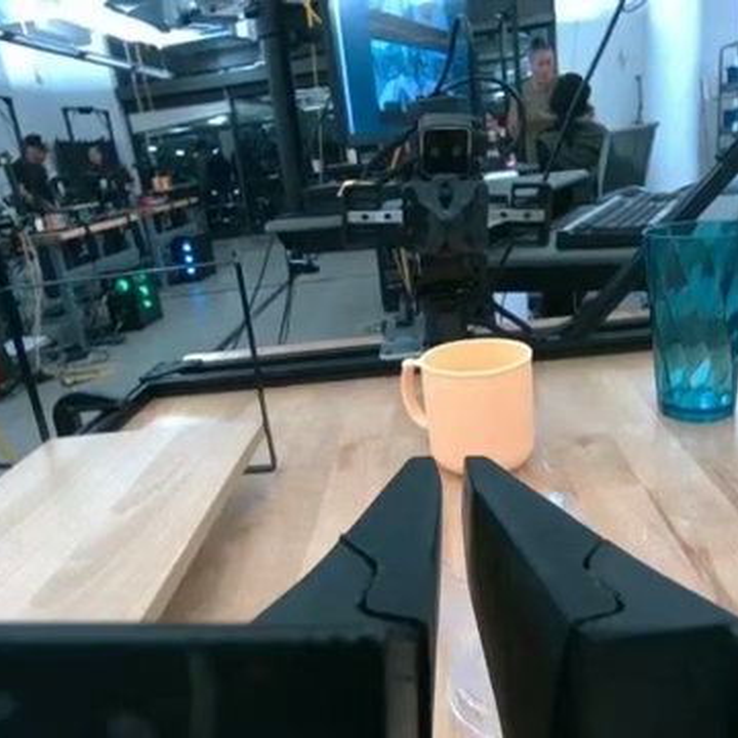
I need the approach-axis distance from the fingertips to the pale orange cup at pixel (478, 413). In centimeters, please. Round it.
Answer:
35 cm
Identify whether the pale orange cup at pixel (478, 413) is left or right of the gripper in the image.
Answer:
Right
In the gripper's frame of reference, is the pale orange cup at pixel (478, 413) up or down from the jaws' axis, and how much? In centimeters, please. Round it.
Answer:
13 cm down
